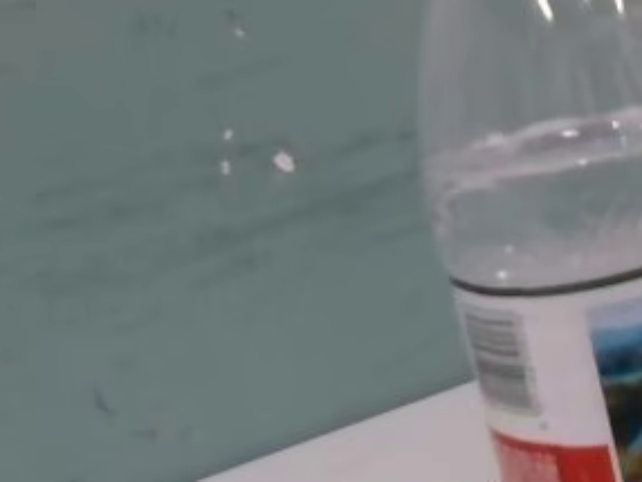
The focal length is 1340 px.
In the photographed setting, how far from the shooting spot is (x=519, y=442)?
1.015 feet

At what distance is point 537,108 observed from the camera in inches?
11.39

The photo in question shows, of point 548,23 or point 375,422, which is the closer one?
point 548,23

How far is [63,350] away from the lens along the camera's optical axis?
555mm

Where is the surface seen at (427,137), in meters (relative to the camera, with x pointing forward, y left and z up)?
(0.313, -0.024, 0.023)

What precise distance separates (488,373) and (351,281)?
29.3 cm

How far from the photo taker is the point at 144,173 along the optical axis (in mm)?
560

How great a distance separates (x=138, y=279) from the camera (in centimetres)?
56.4

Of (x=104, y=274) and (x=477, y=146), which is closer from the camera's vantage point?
(x=477, y=146)

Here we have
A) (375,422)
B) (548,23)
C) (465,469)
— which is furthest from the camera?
(375,422)

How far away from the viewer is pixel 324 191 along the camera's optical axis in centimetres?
59.3

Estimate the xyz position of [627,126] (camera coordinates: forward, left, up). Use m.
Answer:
(0.287, -0.062, 0.023)

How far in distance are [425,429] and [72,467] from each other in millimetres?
152

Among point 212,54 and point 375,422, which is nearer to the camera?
point 212,54

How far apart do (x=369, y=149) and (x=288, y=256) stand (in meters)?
0.059

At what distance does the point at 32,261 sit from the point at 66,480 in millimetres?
96

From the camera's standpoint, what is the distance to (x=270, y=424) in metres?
0.595

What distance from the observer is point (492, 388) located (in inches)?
12.25

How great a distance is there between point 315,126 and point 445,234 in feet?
0.930

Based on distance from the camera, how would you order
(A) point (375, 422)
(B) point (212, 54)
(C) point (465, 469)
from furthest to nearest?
(A) point (375, 422) > (B) point (212, 54) > (C) point (465, 469)

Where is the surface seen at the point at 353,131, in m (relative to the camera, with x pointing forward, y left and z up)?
(0.595, -0.014, 0.048)

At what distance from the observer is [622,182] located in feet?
0.931

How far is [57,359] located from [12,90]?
11.2 centimetres
